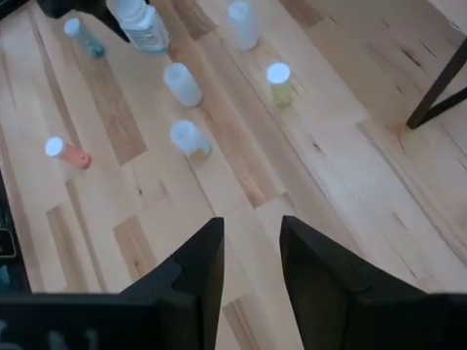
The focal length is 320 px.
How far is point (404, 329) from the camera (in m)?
0.044
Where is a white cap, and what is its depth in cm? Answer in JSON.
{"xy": [55, 144], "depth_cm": 40.1}
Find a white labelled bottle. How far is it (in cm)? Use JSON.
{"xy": [241, 16], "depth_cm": 38.2}
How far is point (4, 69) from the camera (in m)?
0.556
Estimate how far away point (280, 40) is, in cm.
42.9
